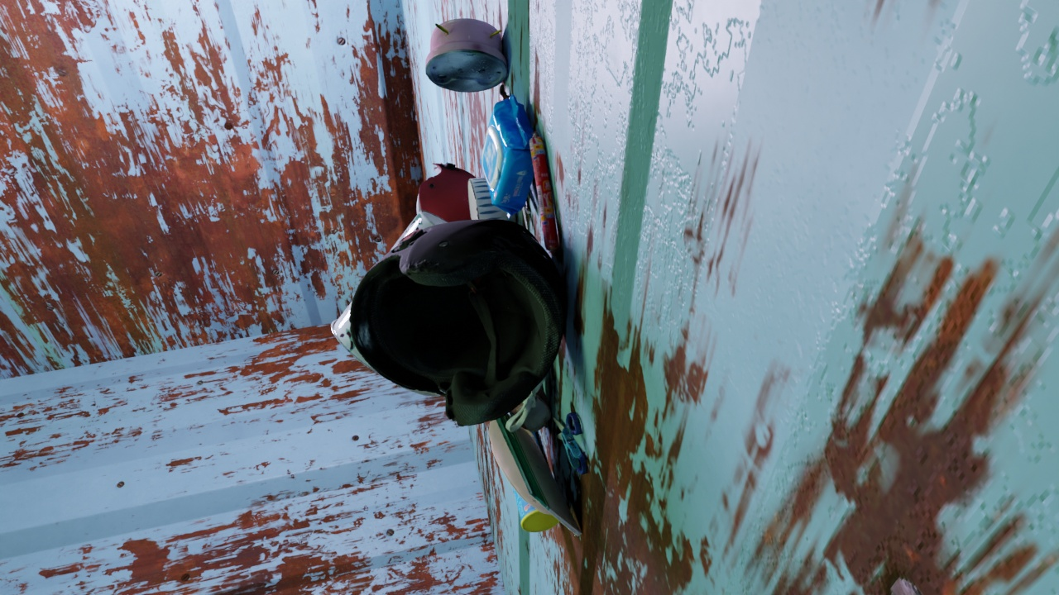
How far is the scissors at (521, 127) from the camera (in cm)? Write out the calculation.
Edge pixels: (502, 84), (526, 205)
Actual size across the line of sight ≈ 18.4 cm
Size in pixels = sqrt((526 - 502)^2 + (205 - 84)^2) = 123 px
Focal length ≈ 760 px
Distance = focal length * actual size / size in pixels = 760 * 18.4 / 123 = 113.7 cm
